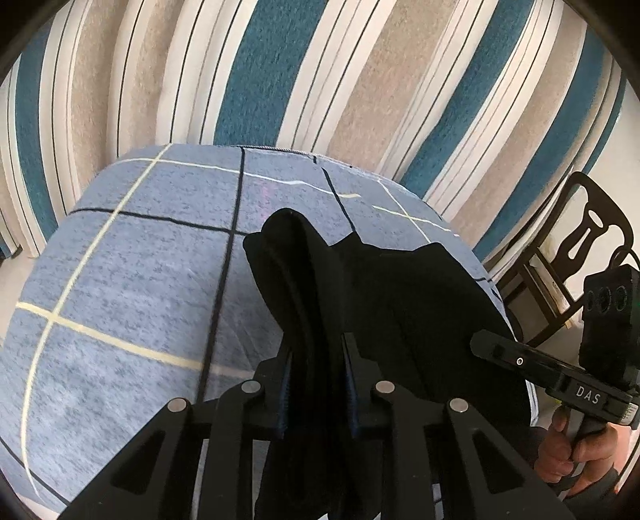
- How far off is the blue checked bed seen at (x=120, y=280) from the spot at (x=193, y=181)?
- approx 19.0 cm
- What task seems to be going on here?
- Handling or folding black cloth
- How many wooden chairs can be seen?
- One
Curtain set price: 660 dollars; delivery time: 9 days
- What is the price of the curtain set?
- 660 dollars
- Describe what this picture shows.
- A gripper holds a black piece of cloth over a blue checked surface, with striped curtains behind it and a dark wooden chair and a hand holding a device on the right.
